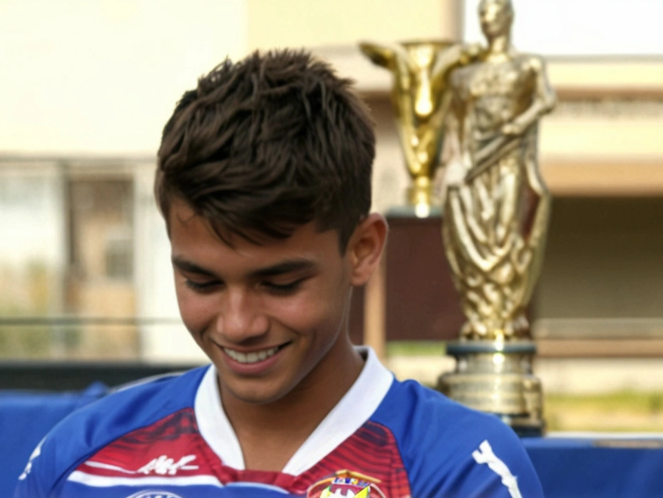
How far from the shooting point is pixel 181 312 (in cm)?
177

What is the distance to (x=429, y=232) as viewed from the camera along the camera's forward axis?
13.1 ft

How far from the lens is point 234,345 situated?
168cm

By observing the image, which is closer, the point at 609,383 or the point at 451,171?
the point at 451,171

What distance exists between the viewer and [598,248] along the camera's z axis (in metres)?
15.4

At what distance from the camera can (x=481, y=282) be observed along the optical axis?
310 cm

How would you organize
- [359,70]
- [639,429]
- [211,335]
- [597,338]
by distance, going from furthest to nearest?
[597,338] → [359,70] → [639,429] → [211,335]

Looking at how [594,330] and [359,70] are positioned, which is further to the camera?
[594,330]

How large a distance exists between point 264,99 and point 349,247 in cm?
23

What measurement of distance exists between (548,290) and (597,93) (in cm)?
265

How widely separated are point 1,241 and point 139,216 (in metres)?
1.47

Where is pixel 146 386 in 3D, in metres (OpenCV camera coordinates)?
(-0.27, 0.20, 1.98)

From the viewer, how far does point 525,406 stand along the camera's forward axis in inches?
116

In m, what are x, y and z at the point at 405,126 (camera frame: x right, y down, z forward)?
(0.18, -0.30, 3.37)

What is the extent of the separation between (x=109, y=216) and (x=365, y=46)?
36.4 feet

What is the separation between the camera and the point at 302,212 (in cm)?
167

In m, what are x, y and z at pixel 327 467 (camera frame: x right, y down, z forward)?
(-0.01, 0.29, 1.78)

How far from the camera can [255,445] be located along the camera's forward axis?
1.84m

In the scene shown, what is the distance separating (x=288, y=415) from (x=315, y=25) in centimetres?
1176

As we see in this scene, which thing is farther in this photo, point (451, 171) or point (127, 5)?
point (127, 5)

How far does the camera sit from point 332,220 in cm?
171

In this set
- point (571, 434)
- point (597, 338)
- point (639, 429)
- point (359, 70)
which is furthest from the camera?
point (597, 338)

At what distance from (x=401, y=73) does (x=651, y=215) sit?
41.1ft
